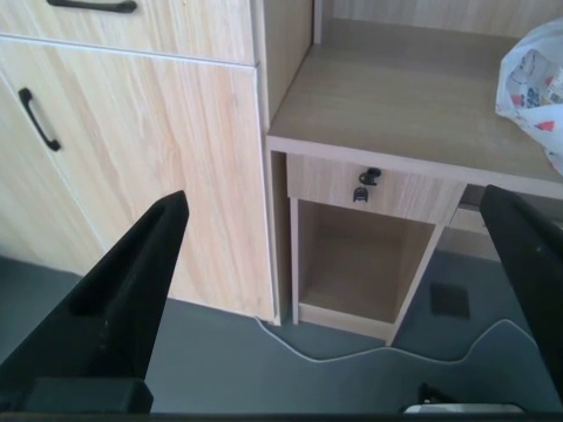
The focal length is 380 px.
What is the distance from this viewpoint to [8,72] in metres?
0.58

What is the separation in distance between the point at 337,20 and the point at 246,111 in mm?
392

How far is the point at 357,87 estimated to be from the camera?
63.1 cm

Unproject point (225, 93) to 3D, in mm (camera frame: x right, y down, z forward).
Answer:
(-74, -156, 519)

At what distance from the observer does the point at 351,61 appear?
0.68 m

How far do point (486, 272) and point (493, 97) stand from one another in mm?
621

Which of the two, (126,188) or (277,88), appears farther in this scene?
(126,188)

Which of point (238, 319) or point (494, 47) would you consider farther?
point (238, 319)

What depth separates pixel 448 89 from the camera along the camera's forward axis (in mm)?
627

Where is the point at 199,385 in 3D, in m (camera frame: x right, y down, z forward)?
(-0.191, 0.408, 0.903)

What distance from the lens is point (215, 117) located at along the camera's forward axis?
0.55 meters

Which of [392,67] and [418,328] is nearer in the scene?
[392,67]

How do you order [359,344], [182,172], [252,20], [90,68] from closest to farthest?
[252,20], [90,68], [182,172], [359,344]

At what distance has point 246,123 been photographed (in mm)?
547

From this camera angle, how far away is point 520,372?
89.6cm

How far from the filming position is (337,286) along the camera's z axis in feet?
3.10

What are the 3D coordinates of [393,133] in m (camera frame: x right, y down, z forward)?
(0.161, -0.112, 0.556)

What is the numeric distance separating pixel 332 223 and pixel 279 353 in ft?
1.20

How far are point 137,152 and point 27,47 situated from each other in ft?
0.64

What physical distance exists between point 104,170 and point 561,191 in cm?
70.3

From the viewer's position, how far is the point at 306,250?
860 mm

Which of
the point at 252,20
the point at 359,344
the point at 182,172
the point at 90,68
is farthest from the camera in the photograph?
the point at 359,344

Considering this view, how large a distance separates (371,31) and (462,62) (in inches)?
7.37
